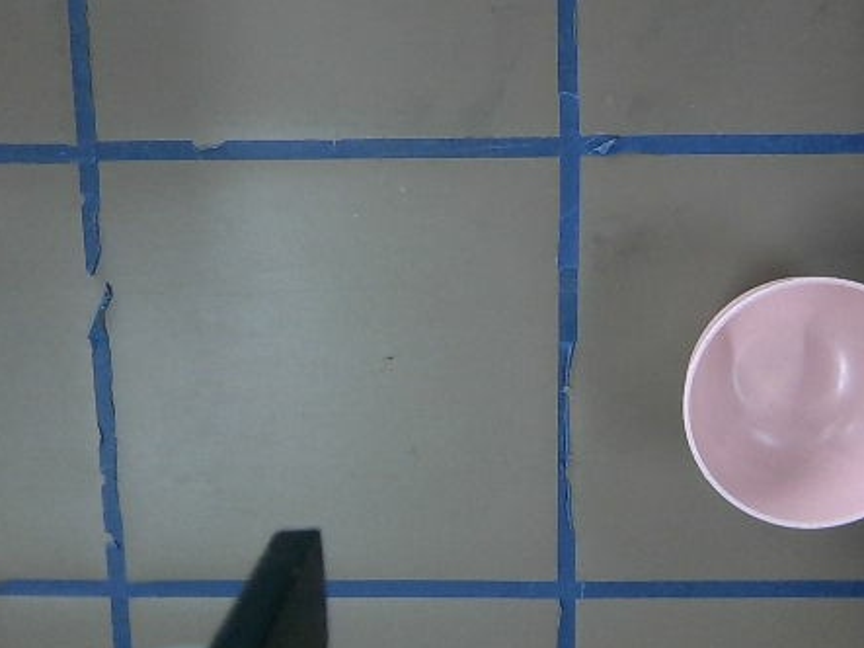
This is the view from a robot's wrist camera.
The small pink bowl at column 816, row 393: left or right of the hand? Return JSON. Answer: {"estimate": "right"}
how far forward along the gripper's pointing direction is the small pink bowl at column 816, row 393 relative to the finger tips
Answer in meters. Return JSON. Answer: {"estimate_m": 0.305}
